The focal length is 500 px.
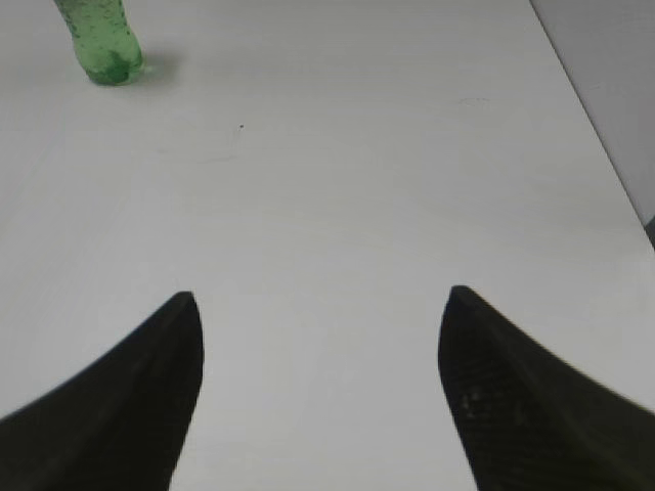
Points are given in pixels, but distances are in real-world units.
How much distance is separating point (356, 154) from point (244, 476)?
0.907ft

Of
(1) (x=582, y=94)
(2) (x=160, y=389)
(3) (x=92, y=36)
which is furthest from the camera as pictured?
(1) (x=582, y=94)

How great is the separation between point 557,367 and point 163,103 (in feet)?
1.57

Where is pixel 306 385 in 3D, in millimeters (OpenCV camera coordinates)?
(-15, 105, 334)

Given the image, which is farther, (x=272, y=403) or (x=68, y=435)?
(x=272, y=403)

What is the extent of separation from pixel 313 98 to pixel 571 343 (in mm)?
318

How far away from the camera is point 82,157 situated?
45.1 centimetres

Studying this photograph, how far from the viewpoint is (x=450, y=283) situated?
0.38 meters

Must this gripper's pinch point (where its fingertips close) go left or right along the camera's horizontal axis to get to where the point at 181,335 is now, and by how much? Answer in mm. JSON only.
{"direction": "left", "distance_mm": 29}

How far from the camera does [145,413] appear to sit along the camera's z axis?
0.09 meters

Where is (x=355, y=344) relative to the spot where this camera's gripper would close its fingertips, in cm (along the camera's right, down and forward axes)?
(1.9, 5.7, 23.0)

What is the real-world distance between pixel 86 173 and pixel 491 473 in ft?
1.42

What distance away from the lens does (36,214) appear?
41.3 cm

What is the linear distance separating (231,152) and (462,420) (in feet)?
1.26

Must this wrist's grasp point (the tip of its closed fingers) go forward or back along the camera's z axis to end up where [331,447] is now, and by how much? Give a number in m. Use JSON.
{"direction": "forward", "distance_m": 0.190}

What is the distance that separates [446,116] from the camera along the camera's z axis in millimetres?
491

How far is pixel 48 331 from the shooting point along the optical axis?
353mm

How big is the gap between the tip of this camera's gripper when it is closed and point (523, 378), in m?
0.05

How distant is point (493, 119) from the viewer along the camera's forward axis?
1.609 ft

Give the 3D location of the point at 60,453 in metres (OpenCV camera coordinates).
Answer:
(-0.032, 0.027, 0.061)

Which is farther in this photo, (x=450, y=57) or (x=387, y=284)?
(x=450, y=57)

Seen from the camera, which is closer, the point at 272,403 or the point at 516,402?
the point at 516,402

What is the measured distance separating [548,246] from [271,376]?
0.24 m

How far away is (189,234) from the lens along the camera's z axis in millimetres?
404

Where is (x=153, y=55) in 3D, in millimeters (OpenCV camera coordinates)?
(-188, -183, 540)

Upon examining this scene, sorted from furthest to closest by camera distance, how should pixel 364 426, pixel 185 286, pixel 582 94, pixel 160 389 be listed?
pixel 582 94, pixel 185 286, pixel 364 426, pixel 160 389

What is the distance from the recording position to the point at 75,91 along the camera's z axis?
50.3 centimetres
